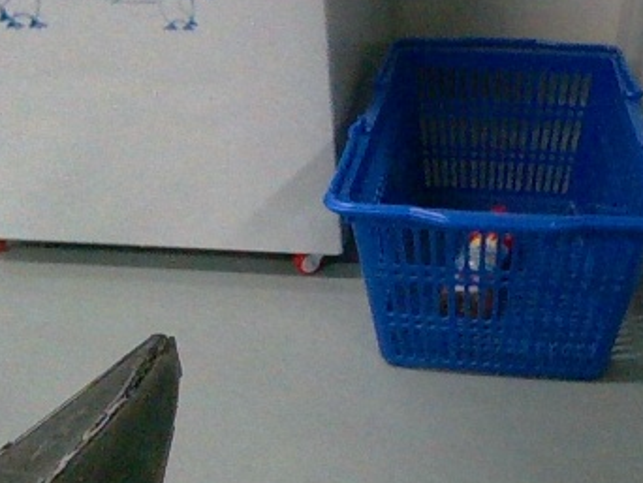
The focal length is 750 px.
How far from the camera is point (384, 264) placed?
0.79 meters

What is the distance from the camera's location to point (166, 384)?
0.10 meters

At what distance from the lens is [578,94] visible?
3.288 feet

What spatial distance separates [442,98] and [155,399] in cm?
99.4

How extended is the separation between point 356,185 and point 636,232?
281 millimetres

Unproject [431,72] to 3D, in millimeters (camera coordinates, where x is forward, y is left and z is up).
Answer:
(1028, -154, 237)

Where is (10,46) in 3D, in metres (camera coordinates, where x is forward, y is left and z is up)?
(0.848, 0.336, 0.214)

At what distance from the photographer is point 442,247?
2.491 feet

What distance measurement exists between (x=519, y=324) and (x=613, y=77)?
1.132 ft

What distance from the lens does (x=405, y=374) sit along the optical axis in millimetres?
859

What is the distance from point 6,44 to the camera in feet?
2.79

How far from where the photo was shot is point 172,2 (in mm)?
790

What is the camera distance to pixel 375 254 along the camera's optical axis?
2.557 feet
